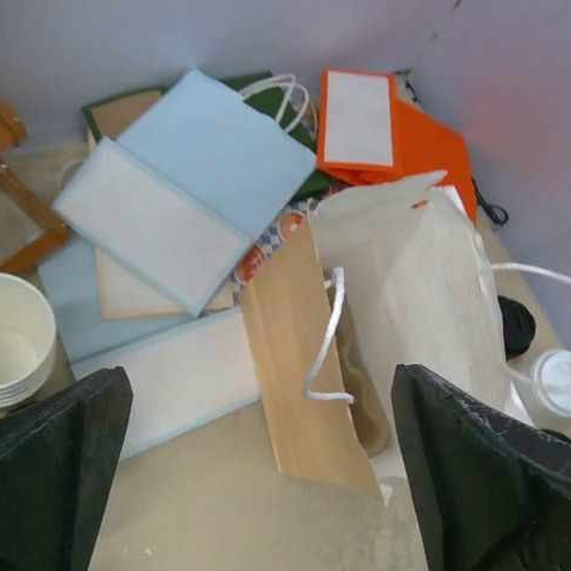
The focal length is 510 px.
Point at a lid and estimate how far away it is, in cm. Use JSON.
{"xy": [564, 369], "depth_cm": 67.2}
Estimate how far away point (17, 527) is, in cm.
8.7
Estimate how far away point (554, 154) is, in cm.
71.8
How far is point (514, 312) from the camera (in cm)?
70.3
